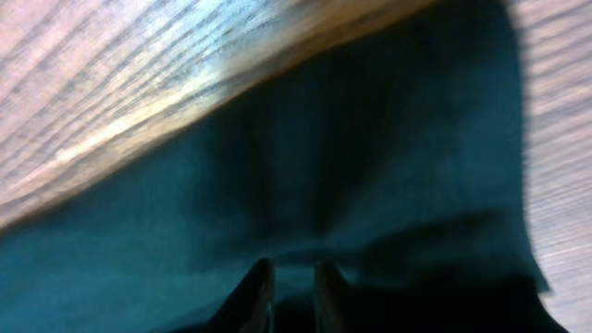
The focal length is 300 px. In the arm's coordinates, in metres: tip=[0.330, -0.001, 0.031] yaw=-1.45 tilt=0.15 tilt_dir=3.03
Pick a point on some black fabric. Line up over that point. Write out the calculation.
Black fabric: pixel (350, 169)
Where the gripper would land: (296, 202)
Offset right in the image ≈ 0.021 m
Offset up in the image ≈ 0.017 m
Image right, in the arm's axes = (cos(yaw), sin(yaw)) = (cos(-1.45), sin(-1.45)) = (0.121, -0.993)
Image up, in the arm's axes = (-sin(yaw), cos(yaw)) = (0.993, 0.121)
Move = offset right * image right + offset up * image up = 0.021 * (0.121, -0.993) + 0.017 * (0.993, 0.121) = (0.019, -0.019) m
Goal = tip + move = (0.330, -0.001) + (0.019, -0.019) = (0.349, -0.020) m
Length of the move = sqrt(0.019^2 + (-0.019)^2) = 0.027 m
Lined up before moving (within 0.02 m)? 0.027 >= 0.02, so no
